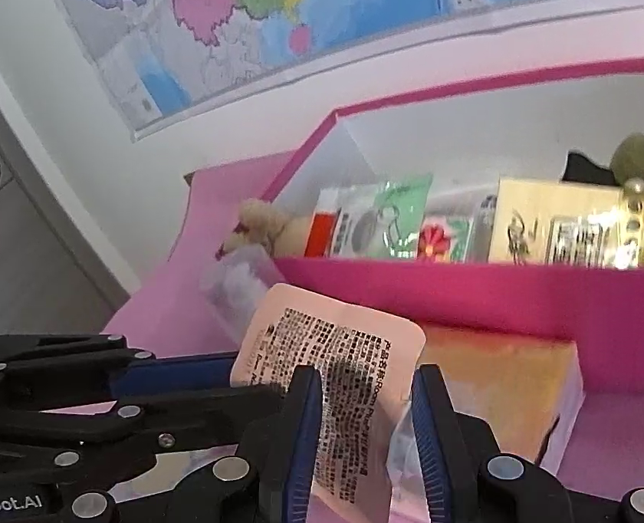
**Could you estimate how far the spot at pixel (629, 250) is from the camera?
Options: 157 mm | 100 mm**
157 mm

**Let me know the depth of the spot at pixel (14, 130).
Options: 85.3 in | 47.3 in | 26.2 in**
47.3 in

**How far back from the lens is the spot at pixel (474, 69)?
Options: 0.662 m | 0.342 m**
0.342 m

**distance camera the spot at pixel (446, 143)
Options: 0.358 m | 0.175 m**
0.358 m

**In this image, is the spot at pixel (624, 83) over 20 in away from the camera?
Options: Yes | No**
No

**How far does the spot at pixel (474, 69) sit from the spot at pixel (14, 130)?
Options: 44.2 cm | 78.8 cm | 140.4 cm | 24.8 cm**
140.4 cm

